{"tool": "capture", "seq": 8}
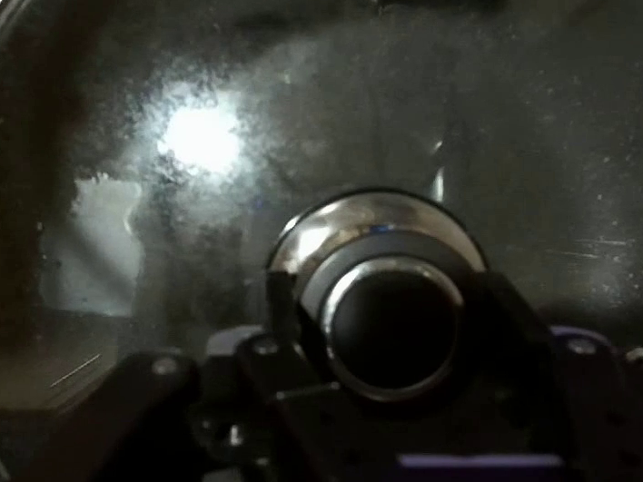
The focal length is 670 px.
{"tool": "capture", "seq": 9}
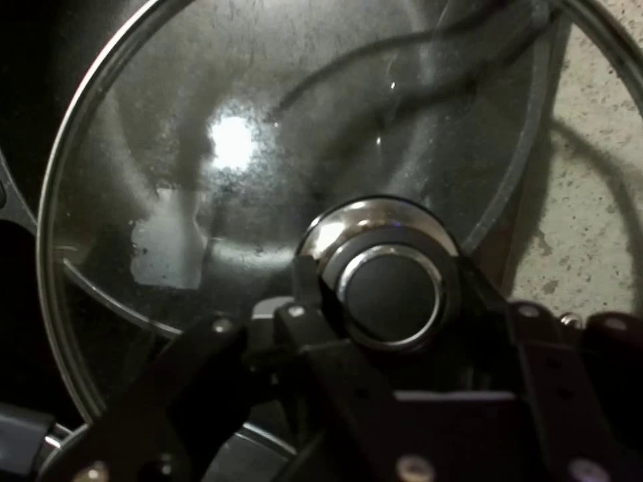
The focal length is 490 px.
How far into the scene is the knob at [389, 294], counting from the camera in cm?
About 15.0 cm.
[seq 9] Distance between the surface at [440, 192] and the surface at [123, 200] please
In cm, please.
Somewhere around 18.3 cm.
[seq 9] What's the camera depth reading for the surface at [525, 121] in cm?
The surface at [525, 121] sits about 25.0 cm away.
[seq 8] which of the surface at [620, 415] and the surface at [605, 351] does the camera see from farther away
The surface at [605, 351].
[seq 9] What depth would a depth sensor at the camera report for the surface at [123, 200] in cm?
Roughly 28.7 cm from the viewpoint.
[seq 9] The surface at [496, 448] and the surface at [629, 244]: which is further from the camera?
The surface at [629, 244], it's more distant.
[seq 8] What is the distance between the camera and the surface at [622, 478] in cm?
I'd say 8.7 cm.
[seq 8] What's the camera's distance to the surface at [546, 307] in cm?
26.5 cm.
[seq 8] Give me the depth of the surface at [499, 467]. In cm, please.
It's roughly 9.9 cm from the lens.
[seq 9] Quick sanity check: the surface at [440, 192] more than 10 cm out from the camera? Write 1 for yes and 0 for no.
1
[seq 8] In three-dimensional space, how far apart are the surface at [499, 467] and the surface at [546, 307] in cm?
It's about 17.7 cm.
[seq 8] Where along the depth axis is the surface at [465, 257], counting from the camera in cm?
The depth is 16.5 cm.
